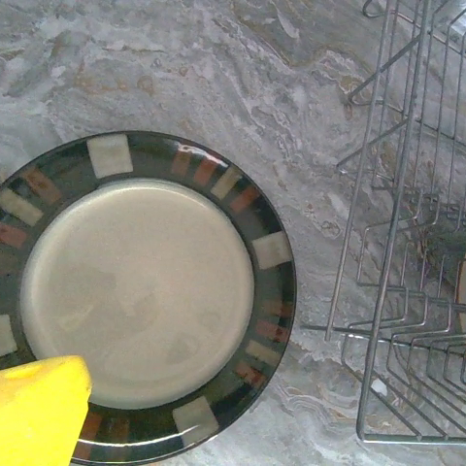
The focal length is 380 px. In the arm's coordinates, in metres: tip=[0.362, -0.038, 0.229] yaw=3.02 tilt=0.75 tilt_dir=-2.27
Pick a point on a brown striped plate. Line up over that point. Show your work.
Brown striped plate: at (118, 436)
Where the gripper would land: (150, 323)
Offset right in the image ≈ -0.019 m
Offset up in the image ≈ -0.071 m
Image right, in the arm's axes = (cos(yaw), sin(yaw)) = (cos(3.02), sin(3.02)) = (-0.993, 0.121)
Image up, in the arm's axes = (-sin(yaw), cos(yaw)) = (-0.121, -0.993)
Move = offset right × image right + offset up × image up = -0.019 × (-0.993, 0.121) + (-0.071) × (-0.121, -0.993) = (0.027, 0.068) m
Goal = tip + move = (0.362, -0.038) + (0.027, 0.068) = (0.389, 0.030) m
Distance to move = √(0.027² + 0.068²) = 0.073 m
Lined up before the move (within 0.02 m)? 0.073 ≥ 0.02, so no
